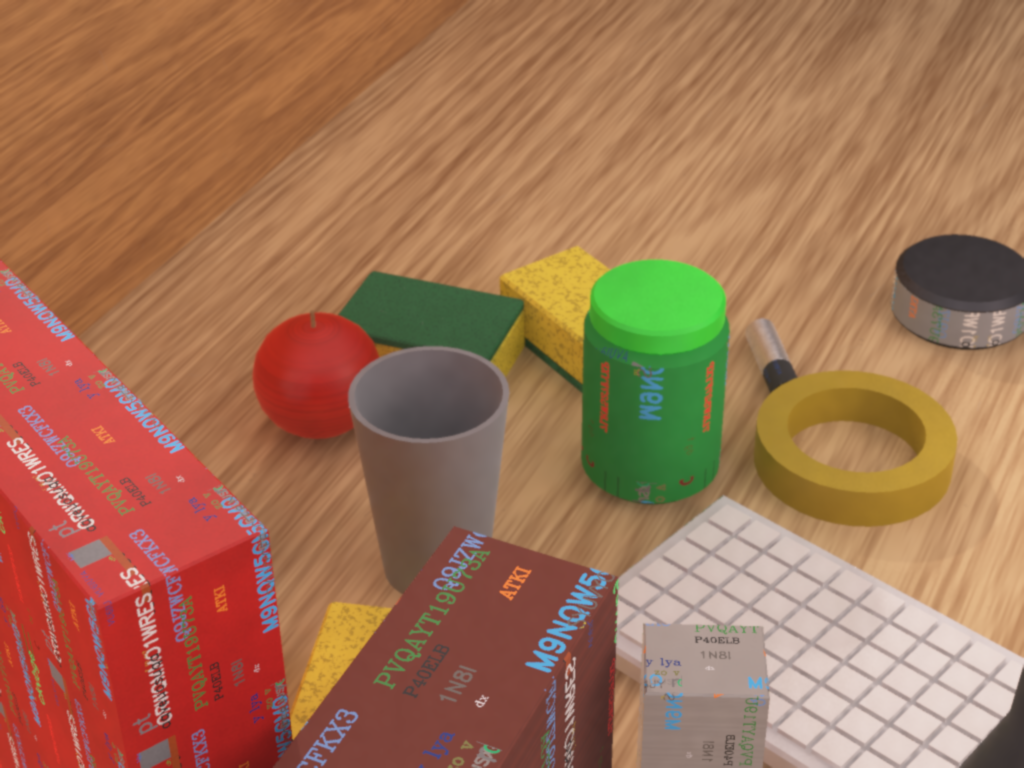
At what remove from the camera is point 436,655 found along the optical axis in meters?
0.605

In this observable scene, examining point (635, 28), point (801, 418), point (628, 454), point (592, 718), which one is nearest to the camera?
point (592, 718)

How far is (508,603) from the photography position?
62.5 cm

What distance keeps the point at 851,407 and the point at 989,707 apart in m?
0.242

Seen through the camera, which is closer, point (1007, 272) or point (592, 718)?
point (592, 718)

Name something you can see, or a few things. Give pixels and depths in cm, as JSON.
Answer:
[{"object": "battery", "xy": [769, 353], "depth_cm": 107.7}]

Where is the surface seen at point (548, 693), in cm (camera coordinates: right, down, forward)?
(1.2, 10.1, 59.5)

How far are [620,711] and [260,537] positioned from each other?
37.1 centimetres

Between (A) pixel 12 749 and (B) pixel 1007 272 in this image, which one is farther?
(B) pixel 1007 272

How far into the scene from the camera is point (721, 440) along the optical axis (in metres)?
1.000

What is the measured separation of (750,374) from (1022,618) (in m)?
0.239

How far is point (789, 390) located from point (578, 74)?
0.454 meters

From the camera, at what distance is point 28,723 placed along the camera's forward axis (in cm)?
64.9

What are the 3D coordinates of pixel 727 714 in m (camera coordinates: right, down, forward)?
(0.075, 0.115, 0.632)

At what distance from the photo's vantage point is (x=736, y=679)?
632 mm

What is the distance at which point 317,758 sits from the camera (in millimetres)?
570

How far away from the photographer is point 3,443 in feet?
1.886

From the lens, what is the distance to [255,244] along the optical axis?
1.212 metres
